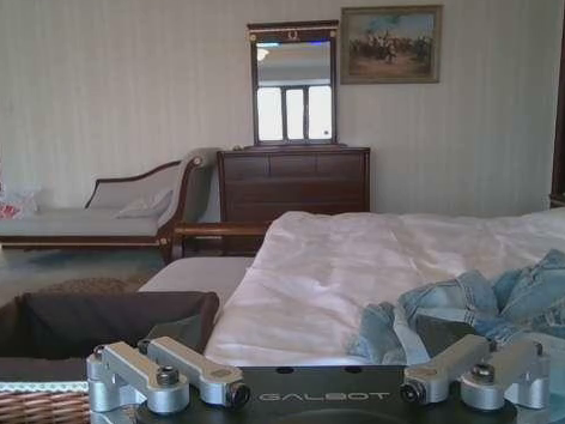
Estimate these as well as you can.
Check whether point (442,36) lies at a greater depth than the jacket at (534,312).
Yes.
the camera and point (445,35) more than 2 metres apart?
Yes.
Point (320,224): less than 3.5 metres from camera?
Yes.
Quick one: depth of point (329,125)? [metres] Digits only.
4.05
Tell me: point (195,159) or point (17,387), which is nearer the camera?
point (17,387)
